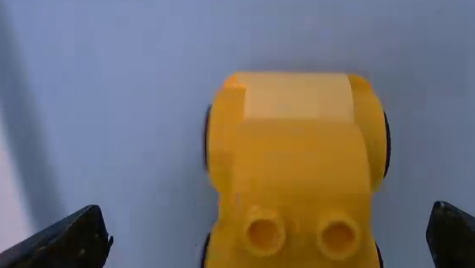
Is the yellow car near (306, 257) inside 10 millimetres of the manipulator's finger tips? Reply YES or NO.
NO.
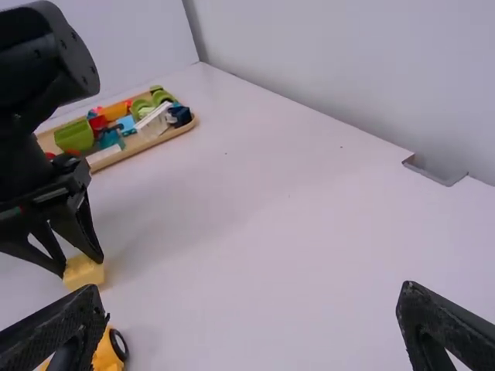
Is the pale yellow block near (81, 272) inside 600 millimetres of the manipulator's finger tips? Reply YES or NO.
YES.
